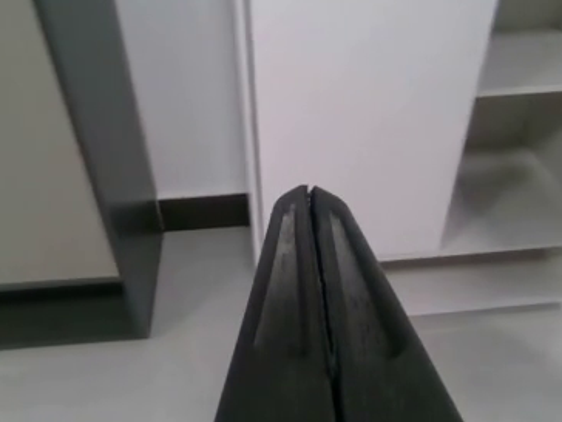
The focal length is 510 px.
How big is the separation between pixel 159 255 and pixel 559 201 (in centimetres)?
59.0

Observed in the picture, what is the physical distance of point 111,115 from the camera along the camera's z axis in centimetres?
60.2

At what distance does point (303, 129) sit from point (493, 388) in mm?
401

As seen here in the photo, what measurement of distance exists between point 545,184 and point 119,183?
578 millimetres

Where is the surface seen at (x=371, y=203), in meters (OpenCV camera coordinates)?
(0.103, -0.008, 0.585)

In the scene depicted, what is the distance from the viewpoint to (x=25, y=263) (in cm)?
57.9

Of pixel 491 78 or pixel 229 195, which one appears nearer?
pixel 491 78

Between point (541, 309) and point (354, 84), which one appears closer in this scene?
point (354, 84)

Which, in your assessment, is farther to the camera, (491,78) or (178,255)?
(178,255)

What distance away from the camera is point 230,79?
0.733 meters

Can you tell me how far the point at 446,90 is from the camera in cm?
51.0

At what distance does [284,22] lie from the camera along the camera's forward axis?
0.458 m

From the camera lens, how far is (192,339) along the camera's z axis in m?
0.684

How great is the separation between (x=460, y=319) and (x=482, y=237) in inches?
5.24

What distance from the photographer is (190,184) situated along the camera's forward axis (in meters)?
0.820

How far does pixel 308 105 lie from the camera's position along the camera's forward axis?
506mm

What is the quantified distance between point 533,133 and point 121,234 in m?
0.606

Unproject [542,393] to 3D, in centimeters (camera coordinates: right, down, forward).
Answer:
(32.1, 22.4, 61.6)

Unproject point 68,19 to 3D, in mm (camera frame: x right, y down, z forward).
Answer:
(-204, -183, 481)

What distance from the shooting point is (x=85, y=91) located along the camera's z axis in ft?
1.688

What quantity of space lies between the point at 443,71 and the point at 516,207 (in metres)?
0.276
